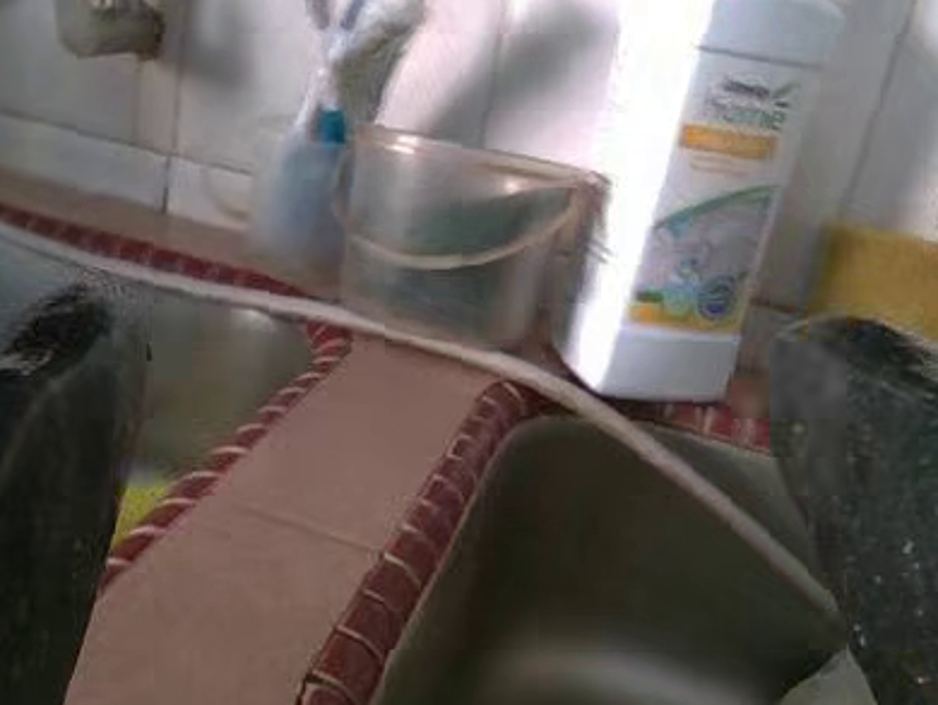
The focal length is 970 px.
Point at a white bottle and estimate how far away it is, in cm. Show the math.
Pixel: (713, 87)
Edge pixels: (606, 115), (789, 173)
Apparent span = sqrt((789 - 606)^2 + (173 - 115)^2) = 192 px
True span ≈ 8.3 cm
Depth = focal length * true span / apparent span = 970 * 8.3 / 192 = 41.9 cm
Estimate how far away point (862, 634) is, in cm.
8.4
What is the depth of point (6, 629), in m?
0.07
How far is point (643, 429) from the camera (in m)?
0.45
